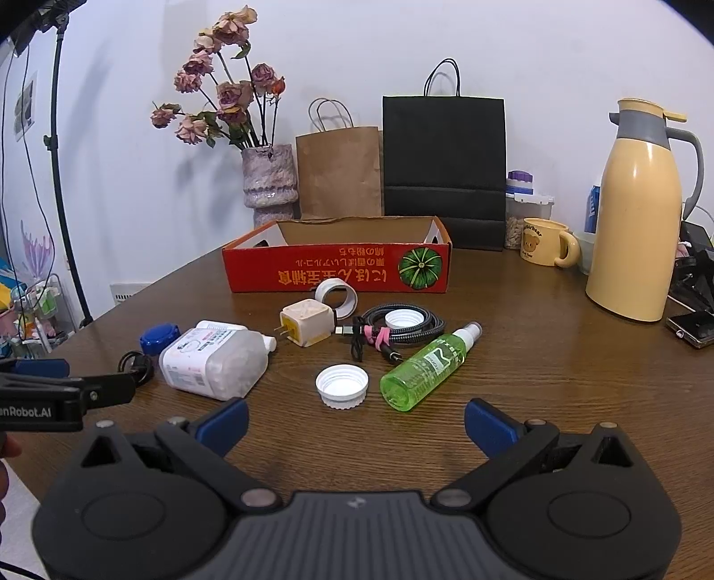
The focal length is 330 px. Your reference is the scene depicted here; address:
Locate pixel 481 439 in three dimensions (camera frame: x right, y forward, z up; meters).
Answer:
(0.046, 0.113, -0.044)

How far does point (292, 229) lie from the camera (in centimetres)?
64.3

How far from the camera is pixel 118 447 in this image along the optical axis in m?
0.061

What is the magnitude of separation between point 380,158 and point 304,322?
0.514 metres

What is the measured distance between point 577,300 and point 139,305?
691 mm

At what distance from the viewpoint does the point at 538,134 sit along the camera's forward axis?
589mm

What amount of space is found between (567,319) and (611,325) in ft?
0.216

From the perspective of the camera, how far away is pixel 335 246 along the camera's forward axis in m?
0.422

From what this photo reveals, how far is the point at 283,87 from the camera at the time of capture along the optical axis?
1.599 feet

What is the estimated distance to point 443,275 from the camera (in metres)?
0.423

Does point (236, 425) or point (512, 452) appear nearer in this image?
point (512, 452)

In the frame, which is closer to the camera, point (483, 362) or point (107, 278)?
point (483, 362)

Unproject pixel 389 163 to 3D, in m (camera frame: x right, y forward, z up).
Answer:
(0.062, 0.613, 0.318)

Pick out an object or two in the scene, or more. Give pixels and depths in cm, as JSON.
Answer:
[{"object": "blue cap", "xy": [159, 338], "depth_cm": 32.5}, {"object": "green spray bottle", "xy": [426, 368], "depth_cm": 24.1}, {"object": "white cap", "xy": [342, 386], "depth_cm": 24.7}]

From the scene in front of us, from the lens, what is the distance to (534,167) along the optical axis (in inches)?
24.80

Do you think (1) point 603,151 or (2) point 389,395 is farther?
(1) point 603,151

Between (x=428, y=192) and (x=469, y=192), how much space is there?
82mm

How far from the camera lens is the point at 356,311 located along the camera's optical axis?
1.311 ft
